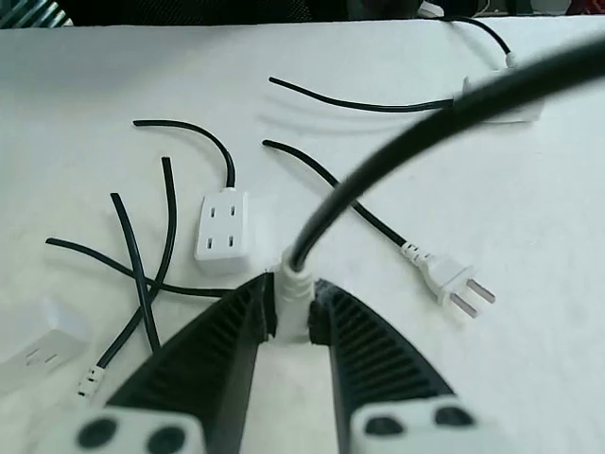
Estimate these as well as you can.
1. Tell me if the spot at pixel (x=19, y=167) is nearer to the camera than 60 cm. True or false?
true
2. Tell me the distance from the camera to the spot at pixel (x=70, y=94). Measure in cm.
35.5 cm
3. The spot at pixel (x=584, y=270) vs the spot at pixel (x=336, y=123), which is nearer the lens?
the spot at pixel (x=584, y=270)
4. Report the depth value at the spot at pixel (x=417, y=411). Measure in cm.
7.7 cm
